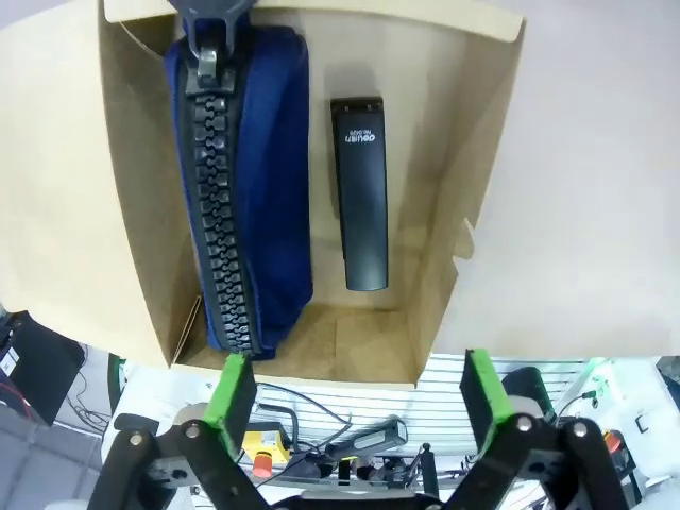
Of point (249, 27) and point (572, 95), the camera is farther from point (572, 95).
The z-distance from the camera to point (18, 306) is 26.4 cm.
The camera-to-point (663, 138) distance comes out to 22.7 cm.
